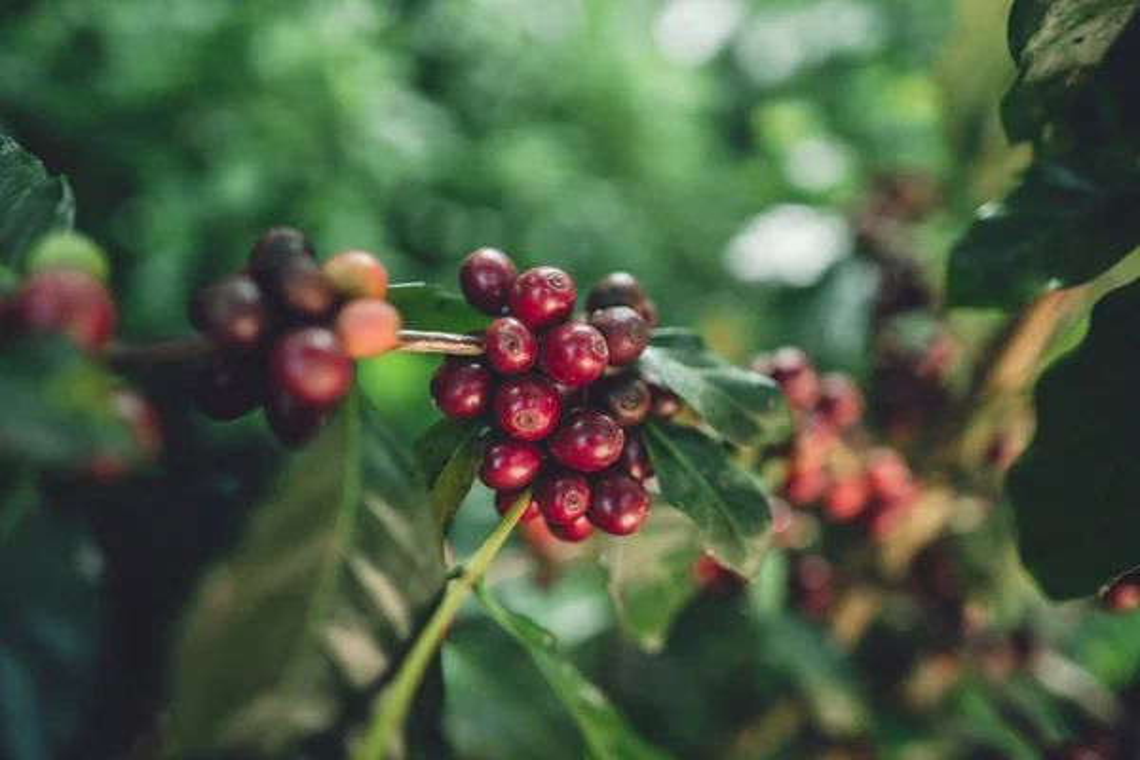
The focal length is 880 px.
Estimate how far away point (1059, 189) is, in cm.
23.1
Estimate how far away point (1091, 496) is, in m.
0.213
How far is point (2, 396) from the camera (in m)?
0.129
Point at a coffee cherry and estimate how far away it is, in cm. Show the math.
Pixel: (67, 308)
Opposite edges: (18, 291), (114, 322)
Size in pixels = sqrt((114 - 18)^2 + (322 - 291)^2) = 101 px
Real size ≈ 1.6 cm
Depth = focal length * real size / size in pixels = 880 * 1.6 / 101 = 13.9 cm
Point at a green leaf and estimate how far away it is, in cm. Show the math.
Pixel: (711, 494)
Opposite edges: (654, 422), (762, 563)
Size in pixels = sqrt((762 - 654)^2 + (563 - 422)^2) = 178 px
Real size ≈ 4.0 cm
Depth = focal length * real size / size in pixels = 880 * 4.0 / 178 = 19.8 cm
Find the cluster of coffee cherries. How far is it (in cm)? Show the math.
Pixel: (557, 394)
Opposite edges: (504, 253), (603, 531)
Size in pixels = sqrt((603 - 504)^2 + (531 - 253)^2) = 295 px
Real size ≈ 6.6 cm
Depth = focal length * real size / size in pixels = 880 * 6.6 / 295 = 19.7 cm
